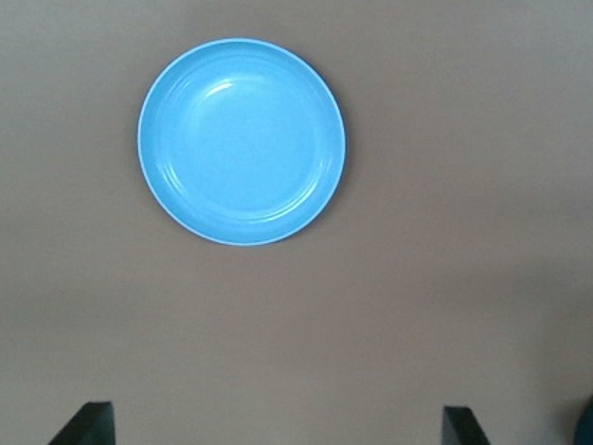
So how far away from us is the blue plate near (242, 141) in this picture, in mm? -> 553 millimeters
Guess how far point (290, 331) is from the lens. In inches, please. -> 24.1 inches
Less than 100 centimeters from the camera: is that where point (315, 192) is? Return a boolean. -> True
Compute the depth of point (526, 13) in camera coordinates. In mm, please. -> 515 millimeters
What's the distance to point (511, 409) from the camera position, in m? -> 0.626 meters
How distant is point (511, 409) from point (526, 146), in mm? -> 301 millimeters
